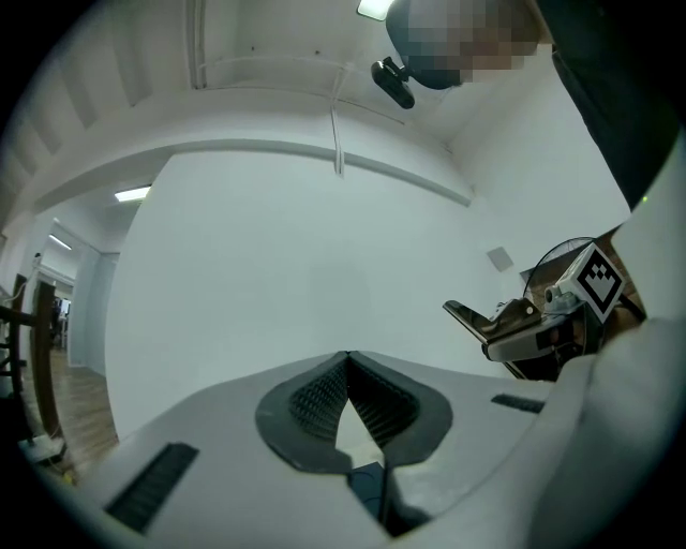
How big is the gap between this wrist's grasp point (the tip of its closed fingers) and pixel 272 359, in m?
0.48

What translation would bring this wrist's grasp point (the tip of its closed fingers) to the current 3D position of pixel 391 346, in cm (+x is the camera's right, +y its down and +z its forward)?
(17.8, 23.8, 48.1)

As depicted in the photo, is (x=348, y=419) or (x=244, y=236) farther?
(x=244, y=236)

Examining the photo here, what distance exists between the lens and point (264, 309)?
0.50 meters

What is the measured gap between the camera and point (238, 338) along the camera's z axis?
44.5 centimetres

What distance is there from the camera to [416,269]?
0.75 m

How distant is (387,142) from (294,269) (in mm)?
1217

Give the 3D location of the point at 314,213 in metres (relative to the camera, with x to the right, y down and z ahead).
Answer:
(-0.131, -0.259, 0.677)

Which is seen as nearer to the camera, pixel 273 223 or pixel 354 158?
pixel 273 223

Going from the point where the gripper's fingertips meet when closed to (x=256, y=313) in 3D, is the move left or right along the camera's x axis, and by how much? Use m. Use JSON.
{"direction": "left", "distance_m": 0.298}

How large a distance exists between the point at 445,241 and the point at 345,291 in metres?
0.75

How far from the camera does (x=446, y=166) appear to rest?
1247 mm

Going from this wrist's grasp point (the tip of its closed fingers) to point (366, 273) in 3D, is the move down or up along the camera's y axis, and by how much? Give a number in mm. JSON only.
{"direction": "up", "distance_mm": 50}

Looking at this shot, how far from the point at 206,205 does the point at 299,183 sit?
1.419ft

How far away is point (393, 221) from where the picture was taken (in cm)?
81.4

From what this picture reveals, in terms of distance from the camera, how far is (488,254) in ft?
3.50

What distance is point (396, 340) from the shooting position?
23.80 inches

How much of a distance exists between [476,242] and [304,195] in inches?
50.78

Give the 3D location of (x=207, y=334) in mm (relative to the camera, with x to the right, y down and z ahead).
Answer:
(-445, 198, 414)

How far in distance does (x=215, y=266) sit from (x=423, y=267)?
90.8cm

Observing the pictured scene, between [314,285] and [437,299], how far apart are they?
1.983 ft

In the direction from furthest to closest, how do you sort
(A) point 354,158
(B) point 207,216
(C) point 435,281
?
(A) point 354,158 → (C) point 435,281 → (B) point 207,216

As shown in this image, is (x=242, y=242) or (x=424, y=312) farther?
(x=424, y=312)

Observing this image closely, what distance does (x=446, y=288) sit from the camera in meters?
0.78

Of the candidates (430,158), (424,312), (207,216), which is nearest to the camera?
(207,216)

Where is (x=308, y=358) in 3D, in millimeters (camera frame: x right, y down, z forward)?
(-117, 278, 481)

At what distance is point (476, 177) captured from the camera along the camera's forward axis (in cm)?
122.0
